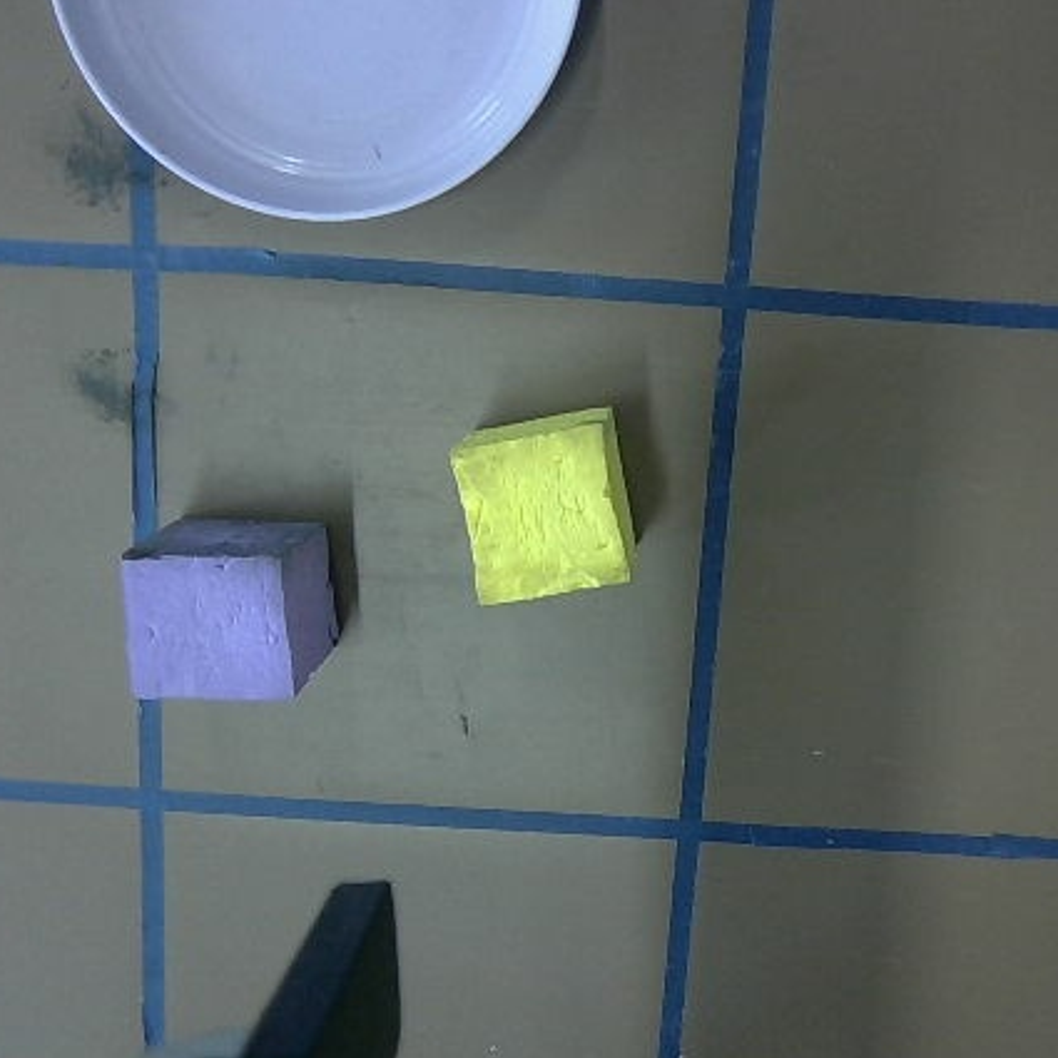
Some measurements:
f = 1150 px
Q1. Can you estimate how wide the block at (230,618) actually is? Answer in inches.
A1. Looks like 3.1 in.

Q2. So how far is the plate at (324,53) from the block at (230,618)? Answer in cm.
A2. ~22.1 cm

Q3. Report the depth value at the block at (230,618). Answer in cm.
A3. 43.3 cm or so.

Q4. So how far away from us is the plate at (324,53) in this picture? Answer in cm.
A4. That's 44.8 cm.

